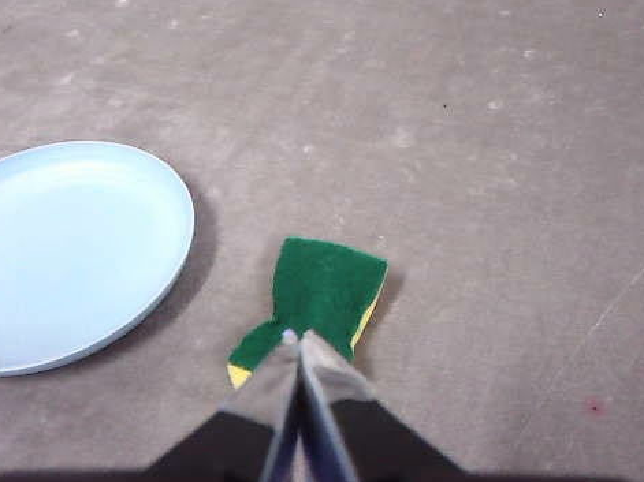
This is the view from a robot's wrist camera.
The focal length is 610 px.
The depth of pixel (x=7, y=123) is 52.3 cm.
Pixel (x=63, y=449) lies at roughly 33.4 cm from the camera.
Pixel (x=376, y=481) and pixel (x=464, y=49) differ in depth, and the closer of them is pixel (x=376, y=481).
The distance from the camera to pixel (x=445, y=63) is 55.1 cm.
